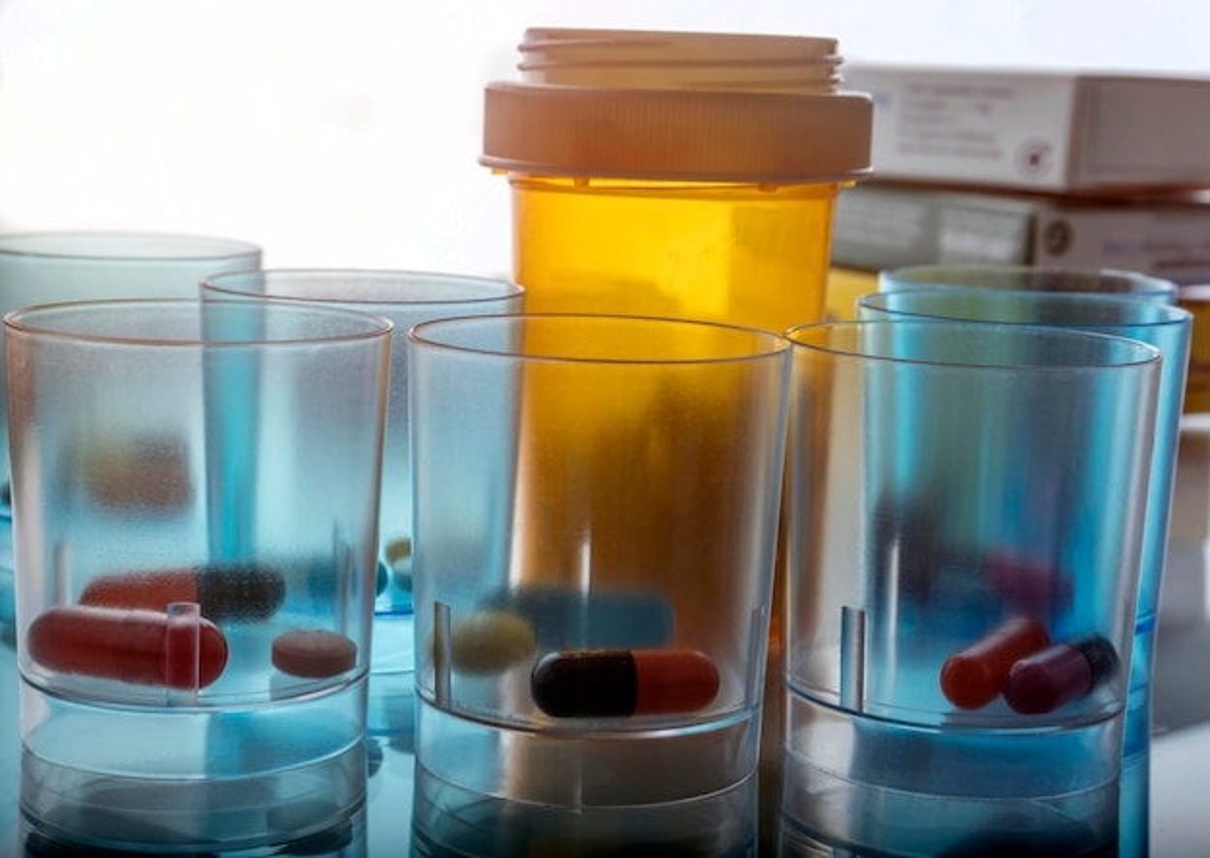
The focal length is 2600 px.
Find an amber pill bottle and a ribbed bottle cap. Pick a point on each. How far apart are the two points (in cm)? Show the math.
Amber pill bottle: at (675, 172), depth ≈ 31.1 cm
Ribbed bottle cap: at (679, 107), depth ≈ 30.9 cm
Offset across the image ≈ 0.8 cm
Depth offset = 31.1 - 30.9 = 0.2 cm
Total distance = sqrt(offset across the image^2 + depth offset^2) = sqrt(0.8^2 + 0.2^2) = 0.8 cm
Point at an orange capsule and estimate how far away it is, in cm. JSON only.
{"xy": [128, 646], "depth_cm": 26.2}
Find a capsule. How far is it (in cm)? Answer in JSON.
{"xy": [198, 588], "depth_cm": 26.3}
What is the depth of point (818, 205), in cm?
32.9
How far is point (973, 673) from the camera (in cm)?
26.9
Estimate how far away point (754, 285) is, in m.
0.326
